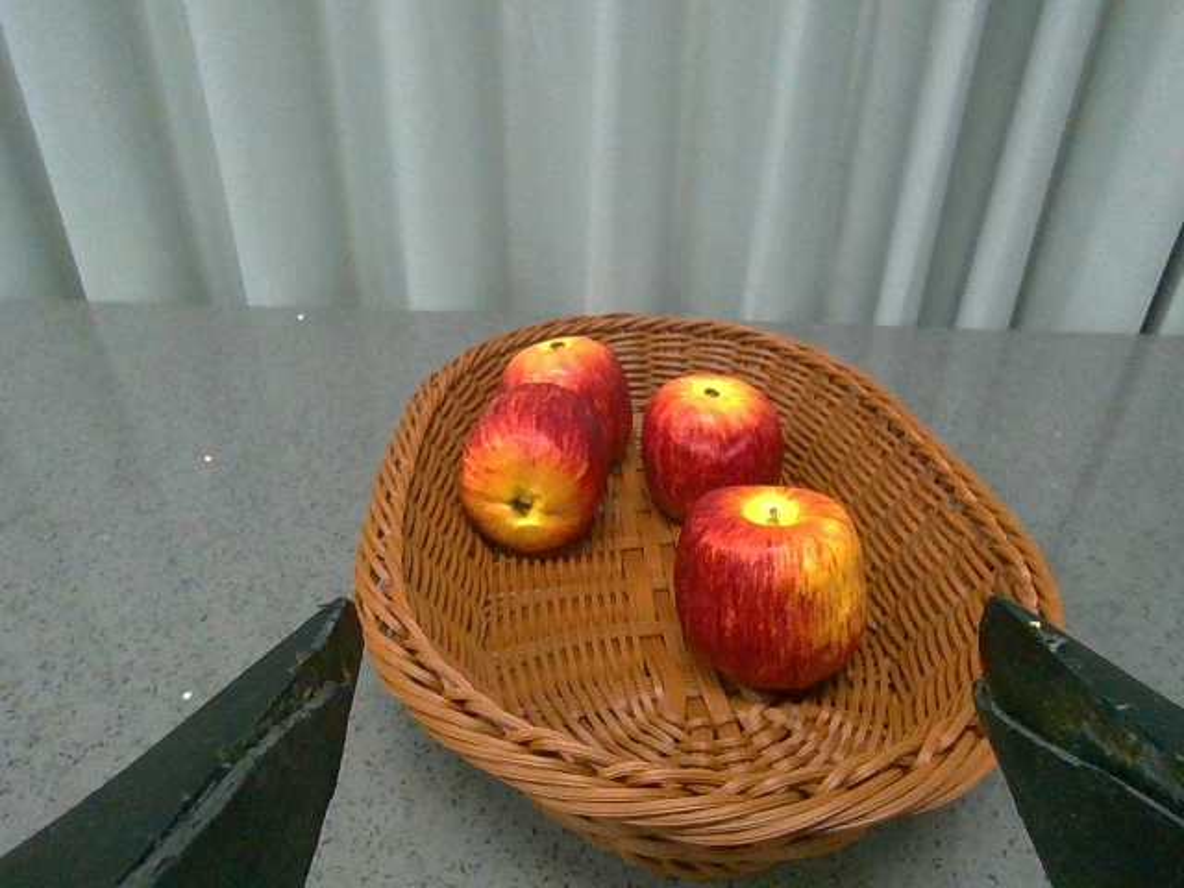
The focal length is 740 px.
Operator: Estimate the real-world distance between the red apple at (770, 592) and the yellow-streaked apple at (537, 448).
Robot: approx. 11.6 cm
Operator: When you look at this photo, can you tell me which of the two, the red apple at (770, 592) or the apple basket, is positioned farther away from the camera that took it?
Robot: the apple basket
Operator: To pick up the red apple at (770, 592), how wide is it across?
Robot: approx. 6.5 cm
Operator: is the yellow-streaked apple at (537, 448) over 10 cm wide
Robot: no
